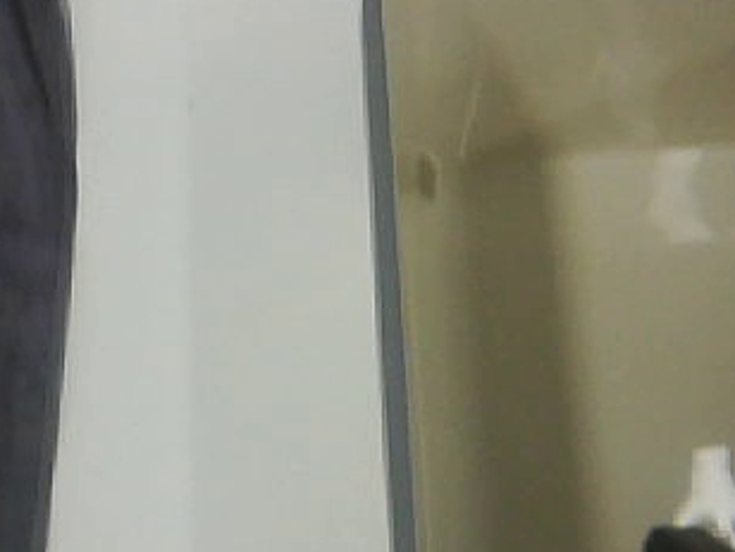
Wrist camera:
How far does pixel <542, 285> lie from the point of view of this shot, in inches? 18.9 in
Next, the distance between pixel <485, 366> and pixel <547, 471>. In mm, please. 46 mm
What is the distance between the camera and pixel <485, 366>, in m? 0.471 m
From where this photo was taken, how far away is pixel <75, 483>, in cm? 46.0 cm
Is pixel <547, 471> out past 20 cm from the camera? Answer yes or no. Yes
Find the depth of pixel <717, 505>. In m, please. 0.461 m
